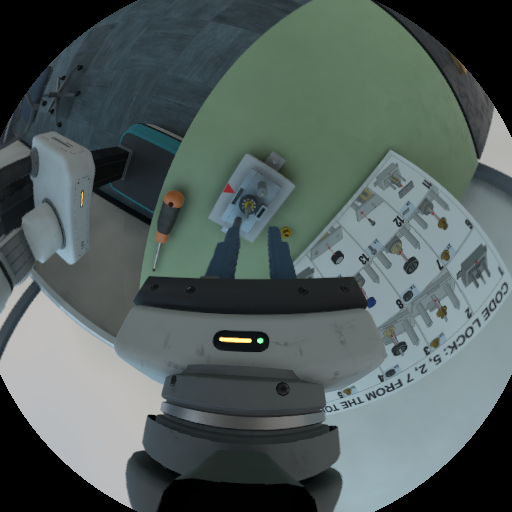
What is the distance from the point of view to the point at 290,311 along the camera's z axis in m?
0.063

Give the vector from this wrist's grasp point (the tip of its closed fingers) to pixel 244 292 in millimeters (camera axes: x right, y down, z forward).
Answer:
(-3, 35, -91)

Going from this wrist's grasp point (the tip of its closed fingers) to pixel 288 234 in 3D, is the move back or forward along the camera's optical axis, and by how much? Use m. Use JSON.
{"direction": "forward", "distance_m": 0.113}

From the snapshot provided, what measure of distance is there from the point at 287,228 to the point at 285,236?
1.4 centimetres

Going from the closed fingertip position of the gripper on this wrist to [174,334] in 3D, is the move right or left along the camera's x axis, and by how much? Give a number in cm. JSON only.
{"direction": "left", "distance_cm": 2.8}

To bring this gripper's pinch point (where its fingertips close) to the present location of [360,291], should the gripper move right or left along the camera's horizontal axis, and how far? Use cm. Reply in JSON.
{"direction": "right", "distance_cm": 5.1}

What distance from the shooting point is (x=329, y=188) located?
0.239 meters

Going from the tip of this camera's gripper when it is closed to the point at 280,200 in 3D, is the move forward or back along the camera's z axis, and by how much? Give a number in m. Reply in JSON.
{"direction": "forward", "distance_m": 0.063}

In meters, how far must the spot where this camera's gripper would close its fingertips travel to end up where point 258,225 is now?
0.090

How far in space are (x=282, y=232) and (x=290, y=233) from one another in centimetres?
1.4

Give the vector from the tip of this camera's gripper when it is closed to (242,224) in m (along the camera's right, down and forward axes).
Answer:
(-0.017, -0.026, 0.079)

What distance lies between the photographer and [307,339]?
51 mm

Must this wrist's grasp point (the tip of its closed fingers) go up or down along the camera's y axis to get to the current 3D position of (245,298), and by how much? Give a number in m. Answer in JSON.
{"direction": "down", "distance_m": 0.037}

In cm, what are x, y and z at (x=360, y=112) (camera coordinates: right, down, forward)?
(16.1, -22.1, 15.9)

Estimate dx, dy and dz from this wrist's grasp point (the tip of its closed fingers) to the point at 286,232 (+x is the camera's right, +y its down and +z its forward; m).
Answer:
(0.052, -0.019, 0.111)

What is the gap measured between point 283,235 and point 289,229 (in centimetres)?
1.6

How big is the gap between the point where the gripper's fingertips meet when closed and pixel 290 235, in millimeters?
139

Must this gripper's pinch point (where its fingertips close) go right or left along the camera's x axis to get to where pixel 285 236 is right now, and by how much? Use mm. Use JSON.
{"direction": "right", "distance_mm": 51}

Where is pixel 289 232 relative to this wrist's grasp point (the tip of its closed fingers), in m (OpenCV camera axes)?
(0.058, -0.019, 0.114)

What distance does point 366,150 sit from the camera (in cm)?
19.5
